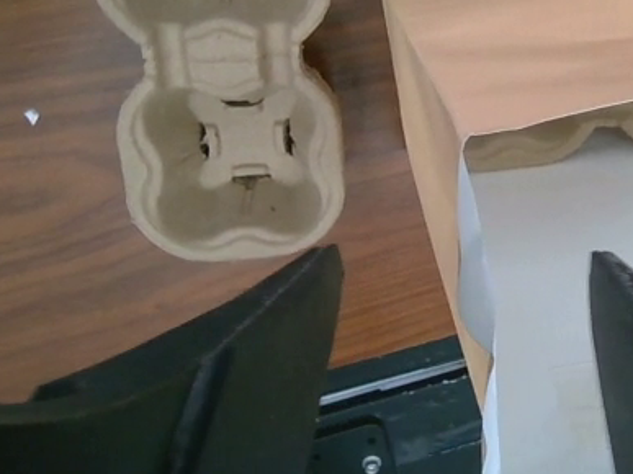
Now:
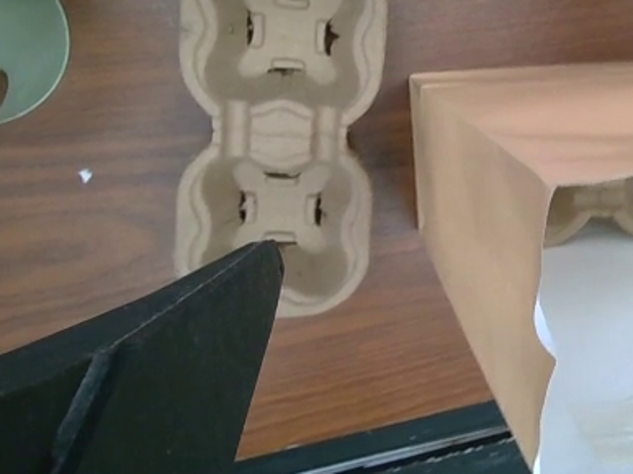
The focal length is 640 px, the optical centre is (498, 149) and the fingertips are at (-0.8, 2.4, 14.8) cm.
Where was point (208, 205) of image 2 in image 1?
[155, 144]
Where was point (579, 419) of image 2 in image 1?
[561, 384]
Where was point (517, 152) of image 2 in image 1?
[446, 84]
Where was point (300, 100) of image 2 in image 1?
[240, 17]
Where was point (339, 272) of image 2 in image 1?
[315, 206]
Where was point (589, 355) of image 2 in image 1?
[579, 303]
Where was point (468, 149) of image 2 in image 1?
[417, 71]
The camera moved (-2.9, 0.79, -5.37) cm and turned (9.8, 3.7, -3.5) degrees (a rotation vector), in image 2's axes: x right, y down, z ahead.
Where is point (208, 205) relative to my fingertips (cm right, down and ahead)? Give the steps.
Match in image 1: (155, 144)
Lens distortion: small
Without the rotation = (155, 144) rotated by (-9.8, -3.7, 3.5) degrees = (93, 233)
Shift in x = 93 - 208 = -115 px
Pixels from centre = 93 - 498 = -405 px
Depth = (focal length × move right - pixels from centre × move ahead) / shift = (640 × (-2.9) - (-405) × (-5.37)) / (-115) = (-1856 - 2174.85) / (-115) = -4030.85 / (-115) = 35.1 cm
Right of the camera = (x - centre x) × depth / focal length = (208 - 498) × 35.1 / 640 = -15.9 cm
Down from the camera = (y - centre y) × depth / focal length = (205 - 149) × 35.1 / 640 = 3.1 cm
Offset = (right, down, depth) - fingertips = (-15.9, 3.1, 35.1) - (-0.8, 2.4, 14.8) = (-15.1, 0.7, 20.3) cm
Between the fingers? no
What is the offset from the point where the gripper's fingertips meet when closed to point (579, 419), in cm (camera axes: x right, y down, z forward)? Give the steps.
Match in image 1: (561, 384)
Lens distortion: small
Without the rotation = (561, 384) rotated by (-9.8, -3.7, 3.5) degrees = (504, 519)
Shift in y = 519 - 419 = 100 px
Pixels from centre = 519 - 149 = 370 px
Depth = (focal length × move down - pixels from centre × move ahead) / shift = (640 × 0.79 - 370 × (-5.37)) / 100 = (505.6 - (-1986.9)) / 100 = 2492.5 / 100 = 24.9 cm
Right of the camera = (x - centre x) × depth / focal length = (579 - 498) × 24.9 / 640 = 3.2 cm
Down from the camera = (y - centre y) × depth / focal length = (419 - 149) × 24.9 / 640 = 10.5 cm
Offset = (right, down, depth) - fingertips = (3.2, 10.5, 24.9) - (-0.8, 2.4, 14.8) = (4.0, 8.1, 10.1) cm
Between the fingers? no
